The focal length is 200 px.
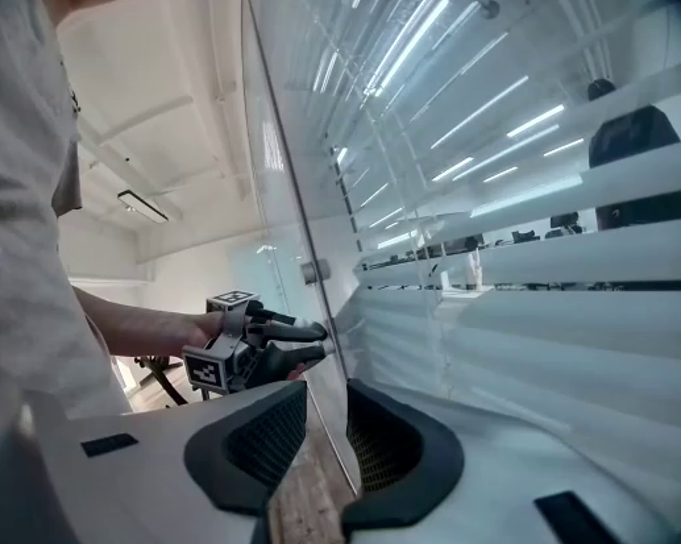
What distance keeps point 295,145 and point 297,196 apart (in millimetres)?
82

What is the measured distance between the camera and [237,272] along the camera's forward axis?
4.195 metres

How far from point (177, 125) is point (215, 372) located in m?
3.376

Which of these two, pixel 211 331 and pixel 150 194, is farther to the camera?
pixel 150 194

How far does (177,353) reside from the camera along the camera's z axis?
19.4cm

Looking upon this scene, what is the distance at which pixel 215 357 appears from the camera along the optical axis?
0.588 feet

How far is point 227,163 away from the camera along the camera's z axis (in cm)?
302.7

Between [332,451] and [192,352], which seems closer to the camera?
[192,352]

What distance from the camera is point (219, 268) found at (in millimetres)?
4071

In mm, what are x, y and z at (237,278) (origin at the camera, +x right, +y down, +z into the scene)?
(-2326, 131, 4173)

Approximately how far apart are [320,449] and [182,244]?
4.896 meters

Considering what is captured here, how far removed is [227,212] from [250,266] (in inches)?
58.58

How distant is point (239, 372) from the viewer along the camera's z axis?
0.203 metres

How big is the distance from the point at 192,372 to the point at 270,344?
0.103m

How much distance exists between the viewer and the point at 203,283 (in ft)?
12.792

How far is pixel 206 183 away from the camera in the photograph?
3423mm

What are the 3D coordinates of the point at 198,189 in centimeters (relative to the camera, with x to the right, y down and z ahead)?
(-293.7, -178.9, 345.2)

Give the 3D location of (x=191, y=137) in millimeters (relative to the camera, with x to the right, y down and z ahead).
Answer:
(-2137, -2025, 2189)

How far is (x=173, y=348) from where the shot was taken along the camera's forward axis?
192mm

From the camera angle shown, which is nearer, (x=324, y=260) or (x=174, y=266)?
(x=324, y=260)

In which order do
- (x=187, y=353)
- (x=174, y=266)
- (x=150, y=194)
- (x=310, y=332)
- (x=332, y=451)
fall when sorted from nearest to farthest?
(x=187, y=353), (x=310, y=332), (x=332, y=451), (x=150, y=194), (x=174, y=266)

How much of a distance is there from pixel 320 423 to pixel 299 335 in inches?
69.01

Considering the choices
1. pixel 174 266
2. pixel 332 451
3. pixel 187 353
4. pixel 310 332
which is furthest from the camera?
pixel 174 266
